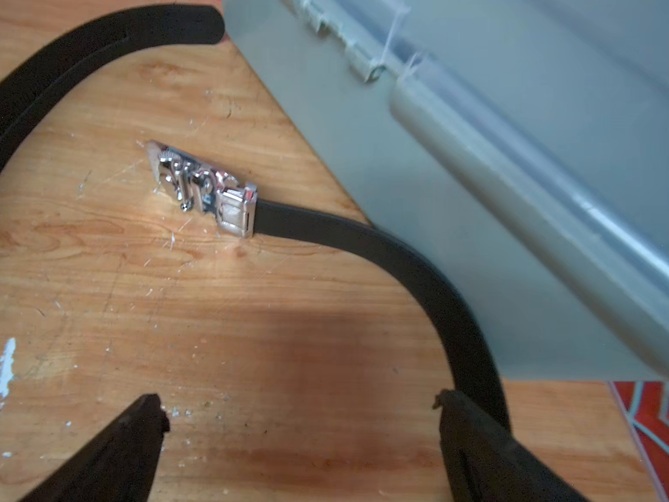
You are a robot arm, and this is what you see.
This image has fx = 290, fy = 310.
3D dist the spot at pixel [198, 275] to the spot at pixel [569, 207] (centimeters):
19
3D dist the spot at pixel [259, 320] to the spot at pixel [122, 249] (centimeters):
10
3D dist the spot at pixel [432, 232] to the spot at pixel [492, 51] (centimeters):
9
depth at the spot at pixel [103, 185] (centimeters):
19
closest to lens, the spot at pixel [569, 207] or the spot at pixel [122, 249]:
spot at pixel [569, 207]
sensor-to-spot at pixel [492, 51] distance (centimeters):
13
